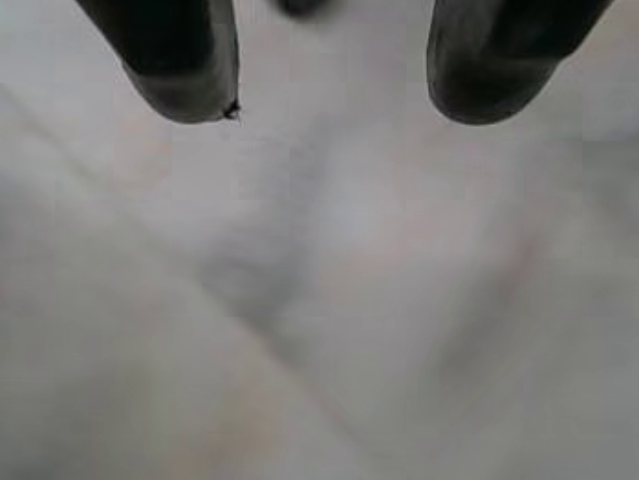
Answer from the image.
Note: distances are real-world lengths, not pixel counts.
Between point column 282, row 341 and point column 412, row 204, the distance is 17.1 centimeters.
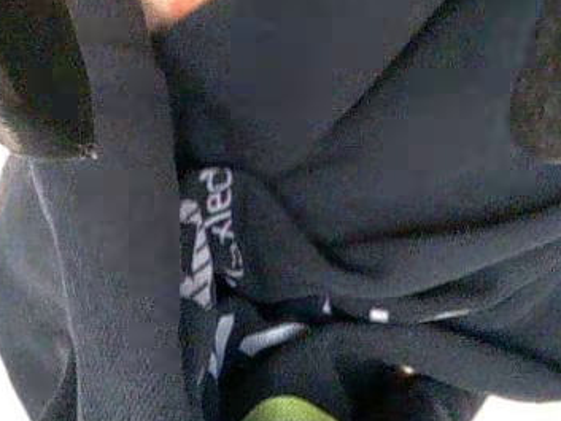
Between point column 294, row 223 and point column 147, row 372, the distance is 6.3 centimeters.
